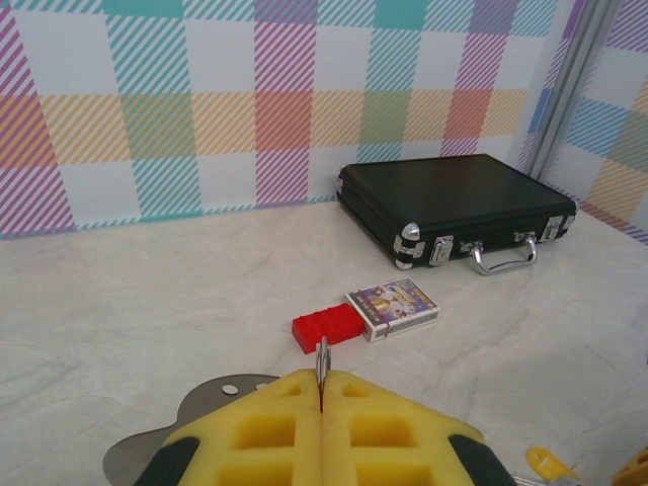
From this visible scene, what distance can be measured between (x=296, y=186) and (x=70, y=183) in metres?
0.324

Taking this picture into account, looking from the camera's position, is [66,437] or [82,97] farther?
[82,97]

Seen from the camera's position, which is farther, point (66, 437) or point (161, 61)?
point (161, 61)

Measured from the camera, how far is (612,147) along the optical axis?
2.350 ft

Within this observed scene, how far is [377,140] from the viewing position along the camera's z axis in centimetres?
67.5

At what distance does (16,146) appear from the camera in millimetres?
482

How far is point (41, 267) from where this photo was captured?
0.456 m

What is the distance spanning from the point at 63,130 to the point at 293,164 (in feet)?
1.033

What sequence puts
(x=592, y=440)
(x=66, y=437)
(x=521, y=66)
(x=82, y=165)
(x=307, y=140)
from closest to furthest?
1. (x=66, y=437)
2. (x=592, y=440)
3. (x=82, y=165)
4. (x=307, y=140)
5. (x=521, y=66)

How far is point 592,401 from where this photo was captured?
1.177 ft

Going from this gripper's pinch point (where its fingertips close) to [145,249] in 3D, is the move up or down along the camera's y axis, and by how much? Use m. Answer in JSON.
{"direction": "up", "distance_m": 0.029}

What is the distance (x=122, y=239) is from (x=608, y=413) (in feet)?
1.848

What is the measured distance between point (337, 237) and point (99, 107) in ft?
1.143

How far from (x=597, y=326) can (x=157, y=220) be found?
0.594 metres

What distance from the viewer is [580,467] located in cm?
30.6

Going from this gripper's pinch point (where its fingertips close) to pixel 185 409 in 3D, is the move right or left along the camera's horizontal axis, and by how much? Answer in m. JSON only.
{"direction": "left", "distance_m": 0.109}

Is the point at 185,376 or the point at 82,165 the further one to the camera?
the point at 82,165

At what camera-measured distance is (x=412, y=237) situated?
469mm

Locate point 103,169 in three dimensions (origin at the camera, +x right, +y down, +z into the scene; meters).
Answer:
(-0.290, -0.101, 0.534)

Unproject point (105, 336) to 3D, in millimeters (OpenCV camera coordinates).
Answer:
(-204, 89, 379)

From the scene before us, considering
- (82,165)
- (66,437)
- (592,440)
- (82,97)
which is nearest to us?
(66,437)

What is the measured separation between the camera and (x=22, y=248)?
482 mm

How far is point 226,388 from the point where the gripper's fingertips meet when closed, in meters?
0.274

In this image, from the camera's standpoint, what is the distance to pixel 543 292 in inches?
19.30

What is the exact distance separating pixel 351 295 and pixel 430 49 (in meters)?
0.437

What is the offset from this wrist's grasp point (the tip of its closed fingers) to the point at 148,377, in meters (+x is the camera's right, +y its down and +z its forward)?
(-0.149, 0.081, 0.252)

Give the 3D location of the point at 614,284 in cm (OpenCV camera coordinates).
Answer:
(38.9, 5.2, 51.8)
